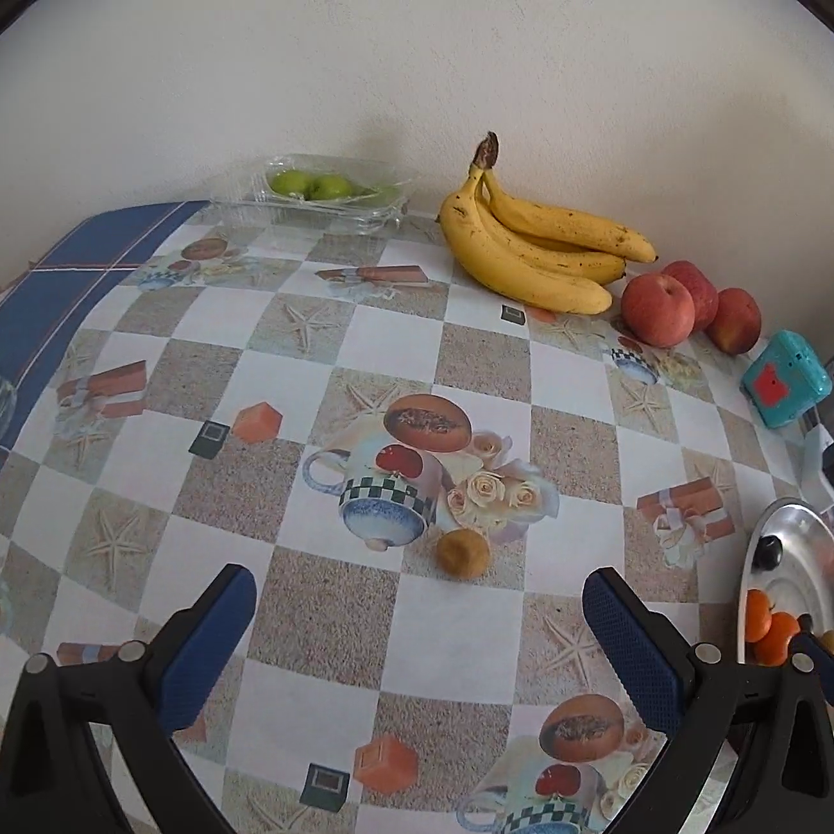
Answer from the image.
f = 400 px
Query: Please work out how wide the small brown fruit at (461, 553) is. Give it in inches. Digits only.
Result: 1
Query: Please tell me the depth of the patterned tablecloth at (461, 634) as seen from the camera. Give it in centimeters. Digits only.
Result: 18
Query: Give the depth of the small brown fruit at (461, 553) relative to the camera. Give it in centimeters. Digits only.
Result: 18
